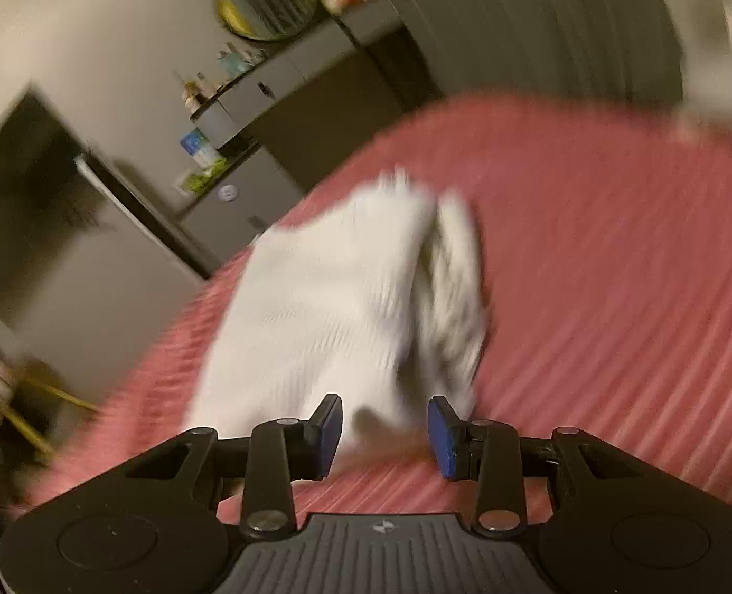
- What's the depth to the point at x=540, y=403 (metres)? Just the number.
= 0.169
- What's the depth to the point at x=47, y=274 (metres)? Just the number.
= 1.386
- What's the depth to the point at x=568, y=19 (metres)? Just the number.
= 0.727
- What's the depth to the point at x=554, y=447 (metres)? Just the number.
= 0.079
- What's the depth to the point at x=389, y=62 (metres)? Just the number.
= 1.549
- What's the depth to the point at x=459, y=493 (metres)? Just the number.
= 0.163
